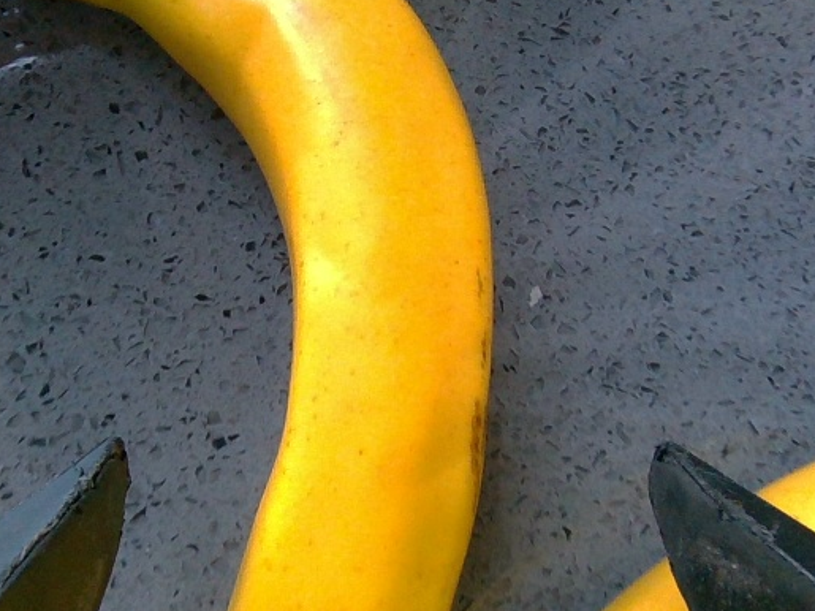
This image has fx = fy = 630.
Operator: What's the planar correction from the current tool axis to the banana at (296, 34) (m)?
Robot: 0.015 metres left, 0.058 metres up
Operator: How much does the wrist need to advance for the fingertips to be even with the banana at (296, 34) (m)?
Robot: 0.038 metres
